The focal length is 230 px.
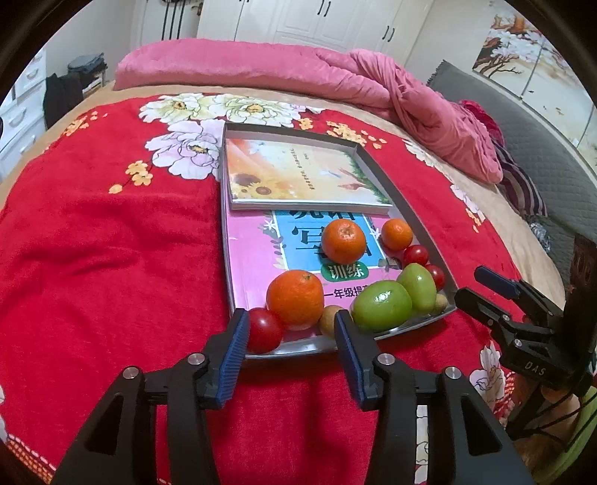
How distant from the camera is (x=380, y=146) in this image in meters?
0.41

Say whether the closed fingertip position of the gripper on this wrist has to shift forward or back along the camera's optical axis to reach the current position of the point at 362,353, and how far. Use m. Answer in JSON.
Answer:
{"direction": "back", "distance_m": 0.052}

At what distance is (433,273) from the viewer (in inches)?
8.32

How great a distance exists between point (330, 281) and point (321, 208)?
0.290 feet

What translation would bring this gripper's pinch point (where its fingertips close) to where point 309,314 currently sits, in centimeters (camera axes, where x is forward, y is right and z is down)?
(1.5, 1.0, 0.3)

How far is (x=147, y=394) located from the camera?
0.192 ft

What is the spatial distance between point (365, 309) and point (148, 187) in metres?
0.23

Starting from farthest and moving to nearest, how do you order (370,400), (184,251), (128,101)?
1. (128,101)
2. (184,251)
3. (370,400)

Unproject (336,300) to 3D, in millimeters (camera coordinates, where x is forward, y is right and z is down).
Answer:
(189, 36, 38)

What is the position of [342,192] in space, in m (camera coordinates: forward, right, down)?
(0.270, 0.059, -0.077)

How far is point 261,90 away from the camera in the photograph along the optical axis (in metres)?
0.52

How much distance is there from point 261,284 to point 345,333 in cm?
10.0

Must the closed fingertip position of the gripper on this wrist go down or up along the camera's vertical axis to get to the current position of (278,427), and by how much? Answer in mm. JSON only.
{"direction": "down", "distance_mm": 80}

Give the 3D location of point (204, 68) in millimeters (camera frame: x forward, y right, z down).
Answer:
(441, -246, -516)

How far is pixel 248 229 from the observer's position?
0.689 feet

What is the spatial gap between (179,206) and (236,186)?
6.2 centimetres

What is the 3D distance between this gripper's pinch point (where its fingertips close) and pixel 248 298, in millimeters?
53

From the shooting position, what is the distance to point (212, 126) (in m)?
0.30

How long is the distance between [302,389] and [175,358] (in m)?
0.09

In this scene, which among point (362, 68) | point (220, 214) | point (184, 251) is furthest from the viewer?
point (362, 68)

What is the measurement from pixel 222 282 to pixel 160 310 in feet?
0.18

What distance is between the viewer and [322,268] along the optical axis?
0.677 ft

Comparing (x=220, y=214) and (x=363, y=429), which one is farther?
(x=220, y=214)

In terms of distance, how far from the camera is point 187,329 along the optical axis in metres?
0.14

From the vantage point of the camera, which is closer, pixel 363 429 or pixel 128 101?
pixel 363 429

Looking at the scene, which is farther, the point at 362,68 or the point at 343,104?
the point at 362,68

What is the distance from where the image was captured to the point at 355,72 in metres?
0.77
